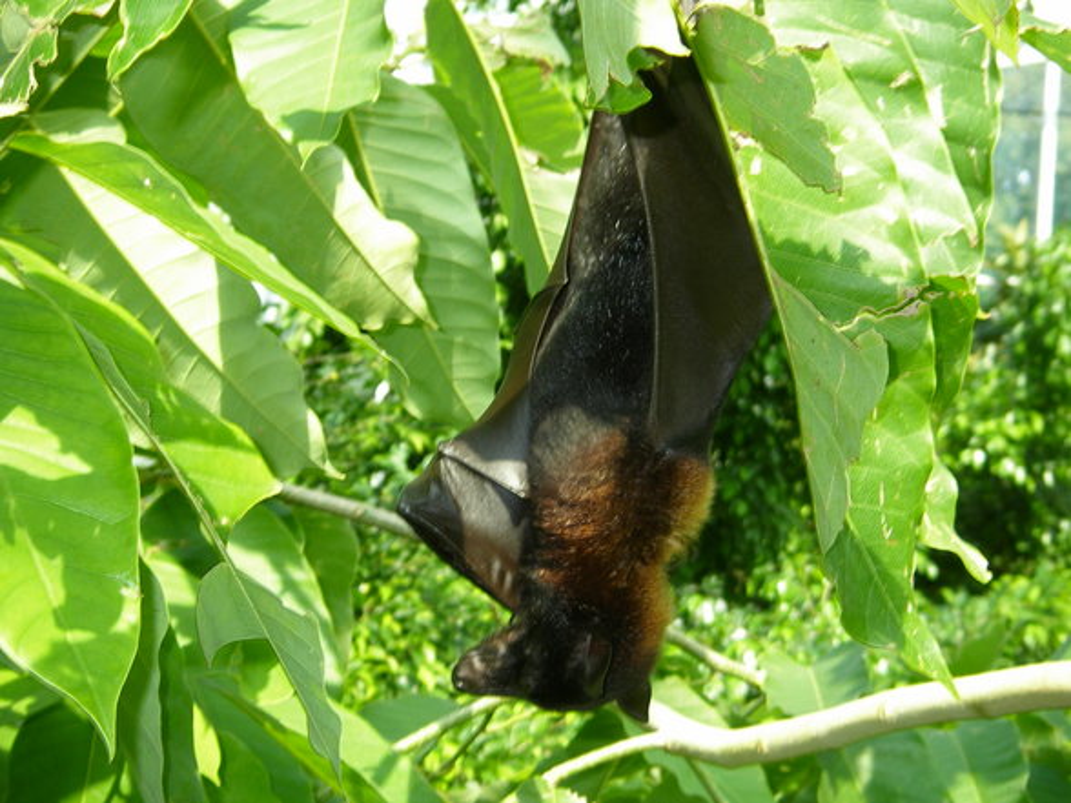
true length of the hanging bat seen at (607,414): 28 cm
